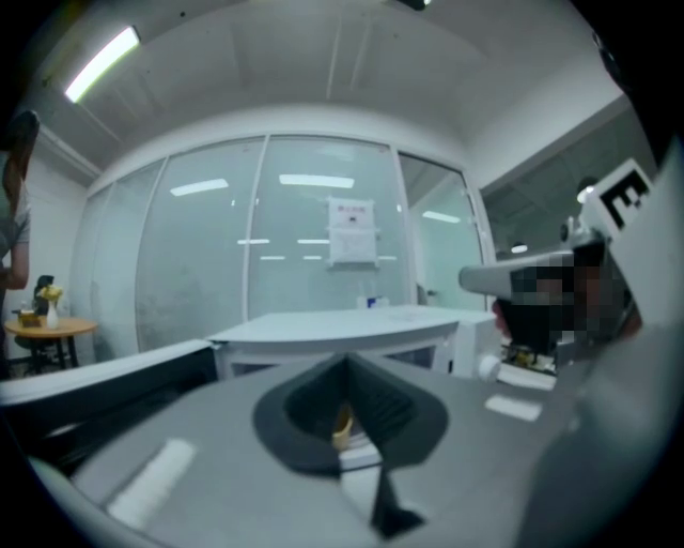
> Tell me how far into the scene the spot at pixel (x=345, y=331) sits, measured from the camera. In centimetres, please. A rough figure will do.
21
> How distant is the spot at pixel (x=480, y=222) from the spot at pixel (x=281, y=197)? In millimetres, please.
1822
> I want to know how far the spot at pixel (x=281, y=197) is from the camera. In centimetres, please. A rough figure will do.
100
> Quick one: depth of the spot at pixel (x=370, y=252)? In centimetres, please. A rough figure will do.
106
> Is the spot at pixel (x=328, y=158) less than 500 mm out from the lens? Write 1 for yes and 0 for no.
0
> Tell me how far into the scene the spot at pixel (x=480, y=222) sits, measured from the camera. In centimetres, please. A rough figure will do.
129
